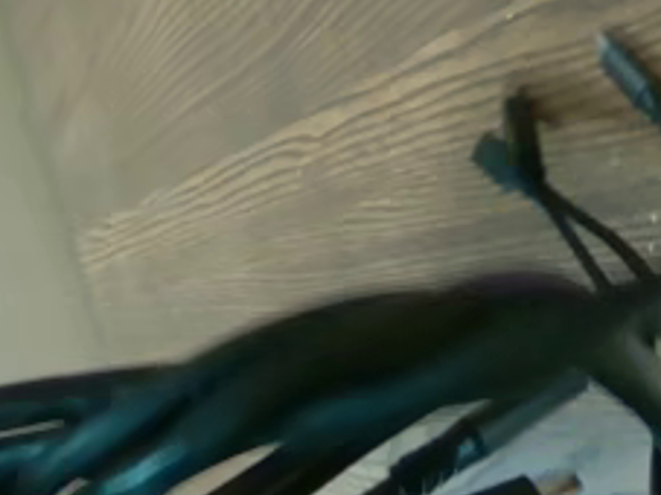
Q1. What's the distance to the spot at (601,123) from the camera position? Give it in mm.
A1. Approximately 311mm.

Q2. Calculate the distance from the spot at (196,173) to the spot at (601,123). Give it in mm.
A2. Approximately 357mm.

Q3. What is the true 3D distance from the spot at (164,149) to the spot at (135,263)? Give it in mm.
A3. Approximately 157mm.

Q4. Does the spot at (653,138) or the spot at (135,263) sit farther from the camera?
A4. The spot at (135,263).

